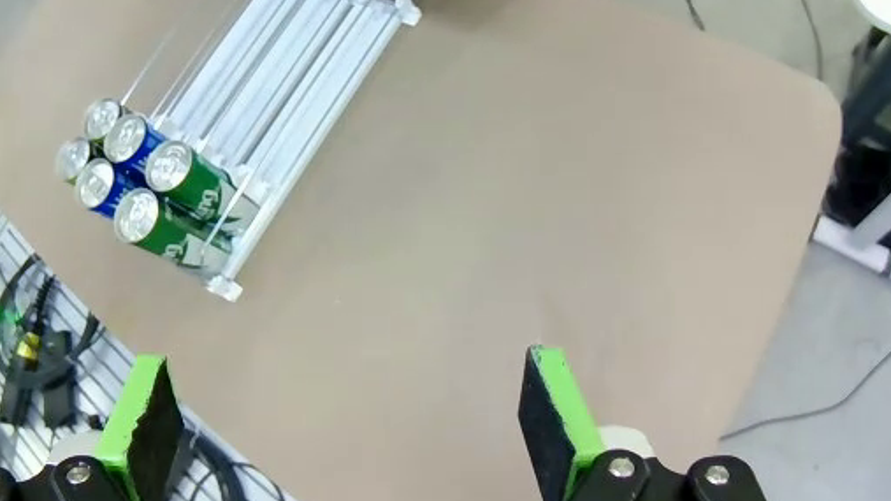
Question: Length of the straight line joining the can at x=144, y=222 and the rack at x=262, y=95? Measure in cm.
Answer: About 25.5 cm, straight-line.

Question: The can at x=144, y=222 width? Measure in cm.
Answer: roughly 4.5 cm

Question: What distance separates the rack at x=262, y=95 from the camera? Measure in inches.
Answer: Around 29.8 in.

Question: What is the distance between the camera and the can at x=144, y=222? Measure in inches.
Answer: The camera is 21.8 in from the can at x=144, y=222.

